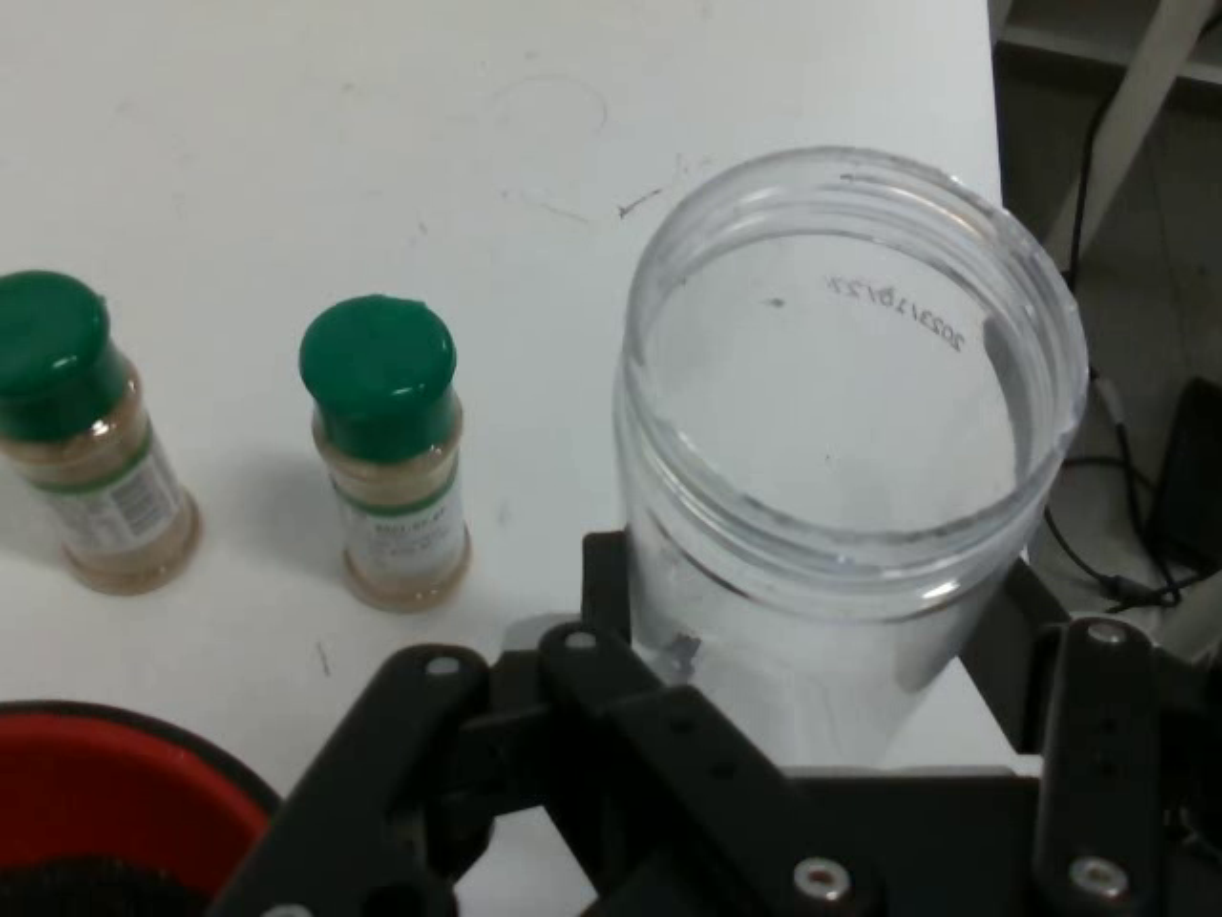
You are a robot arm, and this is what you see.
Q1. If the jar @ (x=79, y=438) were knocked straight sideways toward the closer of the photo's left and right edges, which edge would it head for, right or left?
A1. left

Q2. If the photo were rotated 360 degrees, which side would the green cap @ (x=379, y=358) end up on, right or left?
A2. left

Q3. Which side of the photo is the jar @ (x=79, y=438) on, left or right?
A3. left

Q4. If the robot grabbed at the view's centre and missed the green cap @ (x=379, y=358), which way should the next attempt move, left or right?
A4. left

